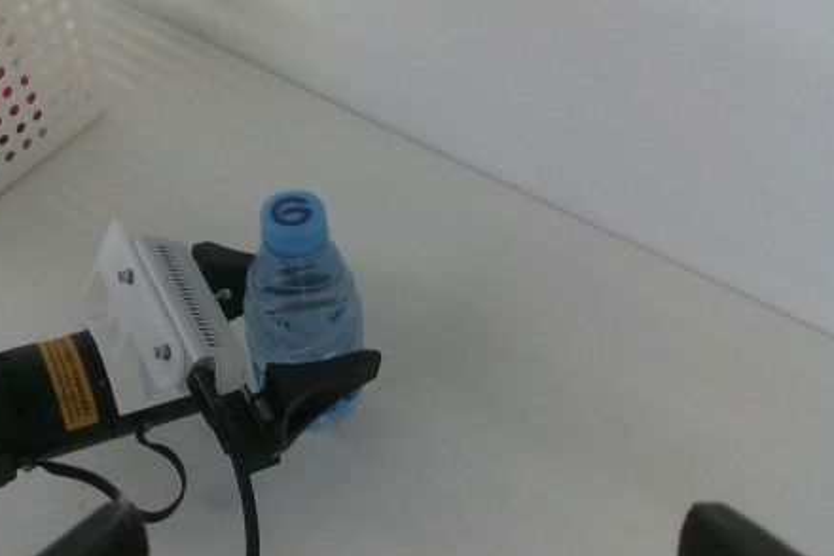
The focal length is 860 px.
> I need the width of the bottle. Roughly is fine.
approximately 55 millimeters
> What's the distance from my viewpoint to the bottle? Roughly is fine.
approximately 419 millimeters
